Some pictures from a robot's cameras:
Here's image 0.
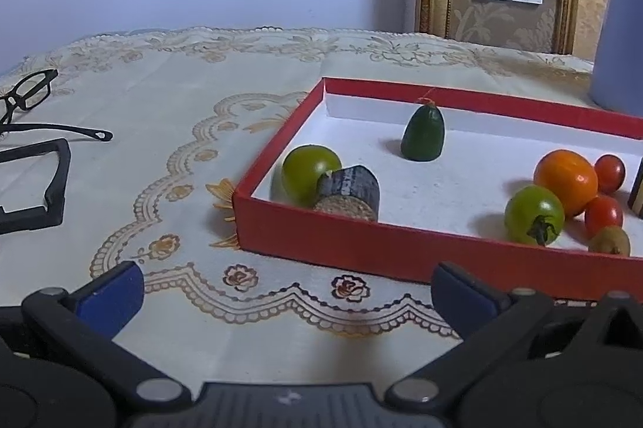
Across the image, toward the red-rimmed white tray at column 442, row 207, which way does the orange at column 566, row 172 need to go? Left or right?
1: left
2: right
1
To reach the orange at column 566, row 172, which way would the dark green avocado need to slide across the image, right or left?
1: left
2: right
2
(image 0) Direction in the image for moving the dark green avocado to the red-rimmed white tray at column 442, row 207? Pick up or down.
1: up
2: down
2
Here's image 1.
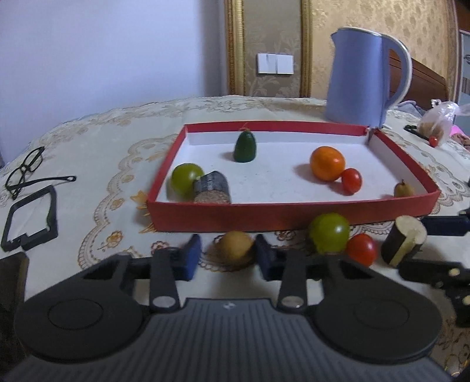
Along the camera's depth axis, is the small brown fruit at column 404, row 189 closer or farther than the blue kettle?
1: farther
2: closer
2
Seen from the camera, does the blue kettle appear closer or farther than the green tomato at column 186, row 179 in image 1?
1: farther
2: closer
1
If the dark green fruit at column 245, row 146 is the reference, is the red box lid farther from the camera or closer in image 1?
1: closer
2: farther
1
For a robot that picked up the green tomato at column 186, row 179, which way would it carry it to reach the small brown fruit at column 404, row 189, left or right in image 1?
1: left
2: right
2
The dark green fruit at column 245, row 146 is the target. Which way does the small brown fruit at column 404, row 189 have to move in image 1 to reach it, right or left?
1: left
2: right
1
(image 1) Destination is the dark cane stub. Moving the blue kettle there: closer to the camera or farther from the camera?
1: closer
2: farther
1
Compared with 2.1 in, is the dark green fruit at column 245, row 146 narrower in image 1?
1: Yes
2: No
1
